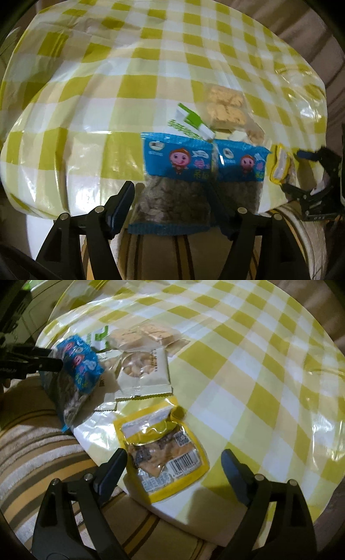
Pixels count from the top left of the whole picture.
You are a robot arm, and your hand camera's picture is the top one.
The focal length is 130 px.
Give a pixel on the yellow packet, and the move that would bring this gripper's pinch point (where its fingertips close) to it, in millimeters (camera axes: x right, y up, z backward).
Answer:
(280, 165), offset (177, 6, -27)

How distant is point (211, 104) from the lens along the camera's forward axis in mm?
167

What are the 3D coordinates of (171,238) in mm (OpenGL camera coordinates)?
(1, -87, -107)

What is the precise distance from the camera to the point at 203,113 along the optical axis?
166 mm

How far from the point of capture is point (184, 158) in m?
0.118

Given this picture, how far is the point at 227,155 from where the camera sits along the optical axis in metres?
0.121

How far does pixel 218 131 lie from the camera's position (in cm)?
16.1

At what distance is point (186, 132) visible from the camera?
0.464ft

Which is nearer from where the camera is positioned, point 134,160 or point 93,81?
point 134,160

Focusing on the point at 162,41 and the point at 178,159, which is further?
the point at 162,41

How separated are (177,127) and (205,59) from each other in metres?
0.217

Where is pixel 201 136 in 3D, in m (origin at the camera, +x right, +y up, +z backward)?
(0.035, 0.013, -0.146)

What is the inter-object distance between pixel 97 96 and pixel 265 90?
0.368m

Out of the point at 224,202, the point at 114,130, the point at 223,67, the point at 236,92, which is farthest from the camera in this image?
the point at 223,67

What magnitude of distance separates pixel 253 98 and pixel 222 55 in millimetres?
161

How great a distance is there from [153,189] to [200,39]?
0.389 metres

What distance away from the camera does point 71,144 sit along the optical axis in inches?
5.05

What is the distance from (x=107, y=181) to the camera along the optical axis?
0.411 ft
